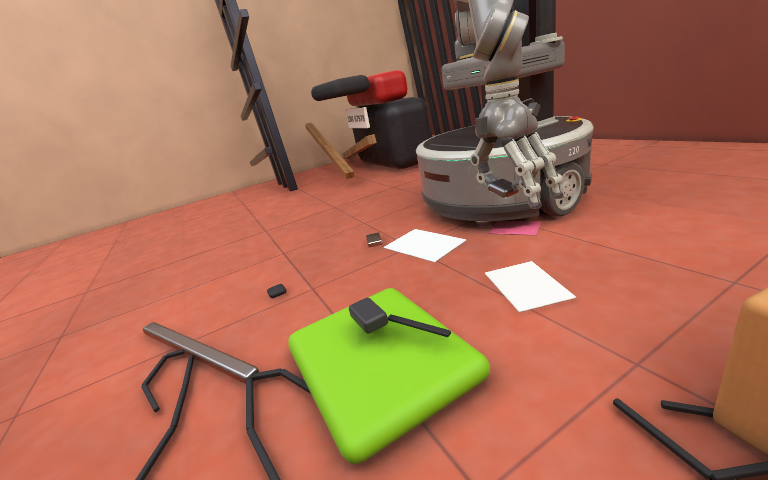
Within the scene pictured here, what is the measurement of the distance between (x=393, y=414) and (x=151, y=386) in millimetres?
566

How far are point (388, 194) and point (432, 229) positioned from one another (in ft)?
1.82

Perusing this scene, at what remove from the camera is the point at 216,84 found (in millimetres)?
2348

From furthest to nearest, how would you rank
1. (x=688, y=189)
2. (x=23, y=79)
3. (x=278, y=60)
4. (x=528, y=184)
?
(x=278, y=60) → (x=23, y=79) → (x=688, y=189) → (x=528, y=184)

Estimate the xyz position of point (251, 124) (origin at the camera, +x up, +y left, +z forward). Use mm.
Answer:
(832, 954, 2516)

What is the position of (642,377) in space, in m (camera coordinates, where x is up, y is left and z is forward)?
(-0.216, -0.406, 0.549)

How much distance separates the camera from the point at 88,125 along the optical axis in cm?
209.0

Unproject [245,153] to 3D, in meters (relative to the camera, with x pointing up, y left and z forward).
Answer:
(0.631, 1.010, 2.547)

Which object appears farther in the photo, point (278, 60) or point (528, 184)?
point (278, 60)

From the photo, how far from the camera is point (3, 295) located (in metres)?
1.45

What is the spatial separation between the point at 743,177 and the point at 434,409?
1340 mm

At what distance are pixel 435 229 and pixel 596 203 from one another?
0.54 meters

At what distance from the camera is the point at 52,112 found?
78.76 inches

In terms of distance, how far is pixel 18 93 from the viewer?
1.92 metres

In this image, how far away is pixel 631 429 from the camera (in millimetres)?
479

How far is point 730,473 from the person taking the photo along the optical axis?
39.8cm

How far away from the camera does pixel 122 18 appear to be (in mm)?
2038

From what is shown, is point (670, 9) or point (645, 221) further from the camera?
point (670, 9)

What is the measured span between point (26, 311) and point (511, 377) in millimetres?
1634

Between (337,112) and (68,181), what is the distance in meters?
1.81

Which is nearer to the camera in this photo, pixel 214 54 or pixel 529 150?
pixel 529 150

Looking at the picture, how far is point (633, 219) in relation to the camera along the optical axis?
102.4 cm

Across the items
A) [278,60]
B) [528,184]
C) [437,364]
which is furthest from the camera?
[278,60]
